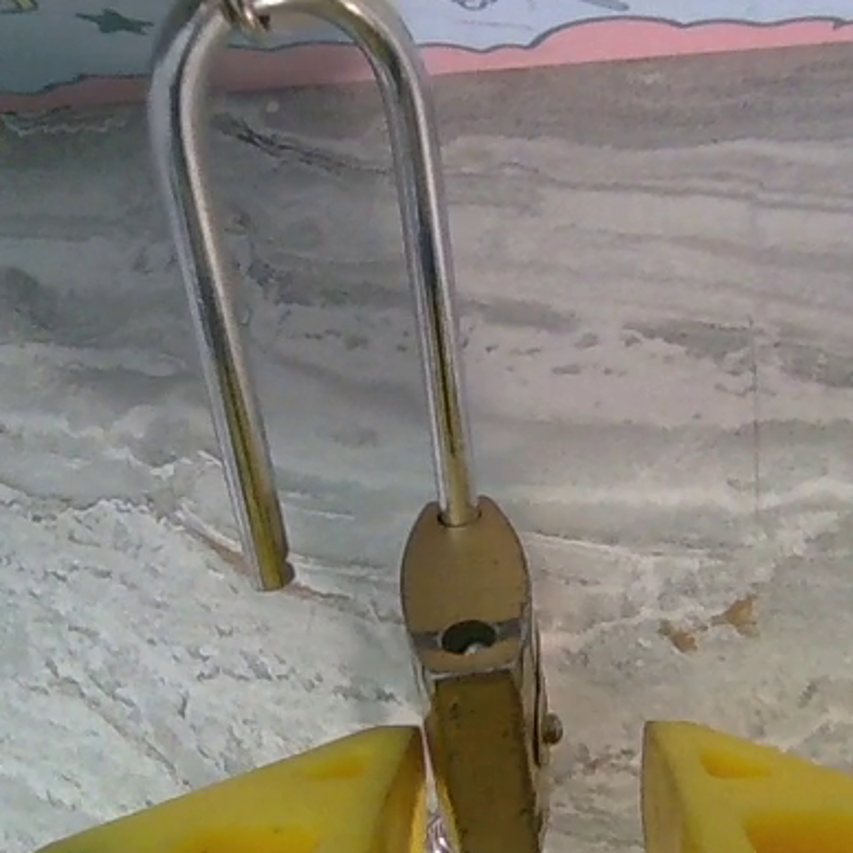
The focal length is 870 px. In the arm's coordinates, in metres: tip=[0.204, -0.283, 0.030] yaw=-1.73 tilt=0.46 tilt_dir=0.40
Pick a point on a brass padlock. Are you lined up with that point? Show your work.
Brass padlock: pixel (469, 621)
Spot straight below the gripper: (531, 767)
Error right in the picture ≈ -0.005 m
Error up in the picture ≈ 0.017 m
Picture right, in the arm's axes = (cos(yaw), sin(yaw)) = (cos(-1.73), sin(-1.73)) = (-0.159, -0.987)
Picture up, in the arm's axes = (-sin(yaw), cos(yaw)) = (0.987, -0.159)
Move = error right × picture right + error up × picture up = -0.005 × (-0.159, -0.987) + 0.017 × (0.987, -0.159) = (0.018, 0.002) m
Goal = tip + move = (0.204, -0.283) + (0.018, 0.002) = (0.222, -0.281) m
Distance to move = √(0.018² + 0.002²) = 0.018 m
Lined up (within 0.02 m)? 0.018 < 0.02, so yes
